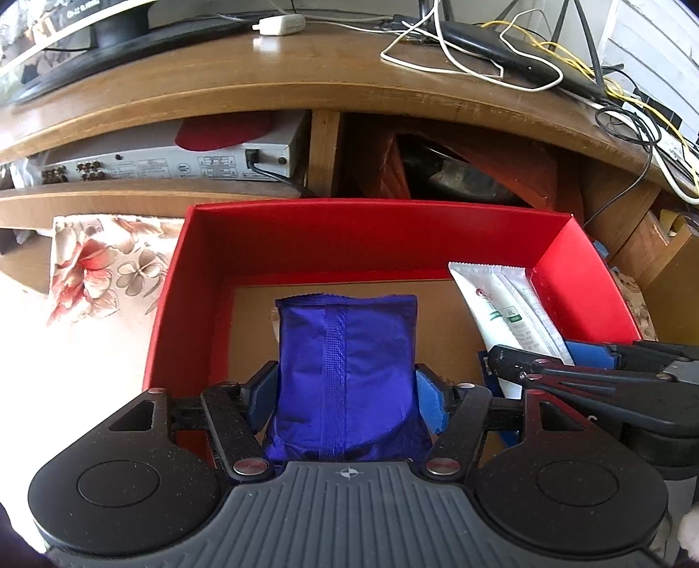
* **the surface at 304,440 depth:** 0.123 metres.
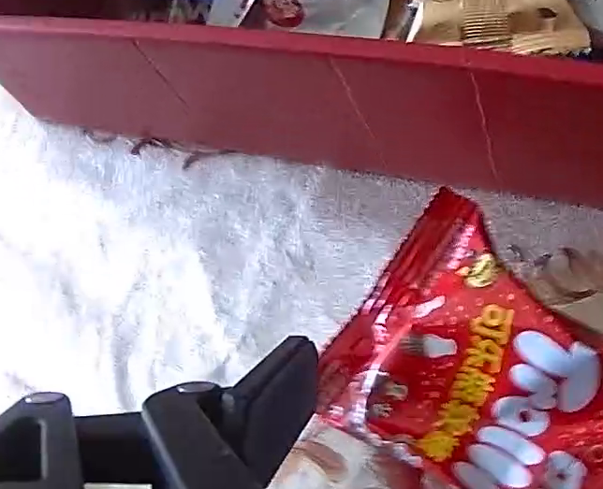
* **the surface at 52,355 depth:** 0.243 metres.
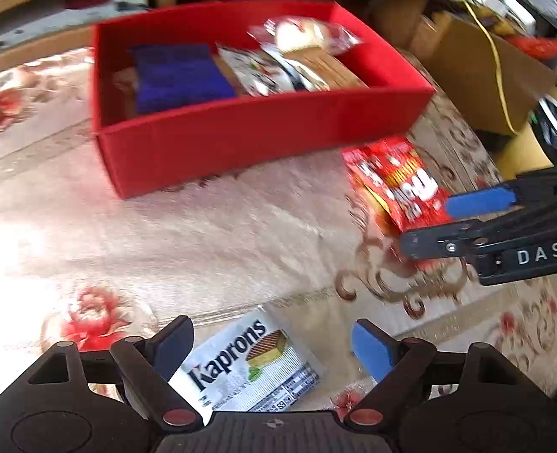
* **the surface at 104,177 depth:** 0.217 metres.
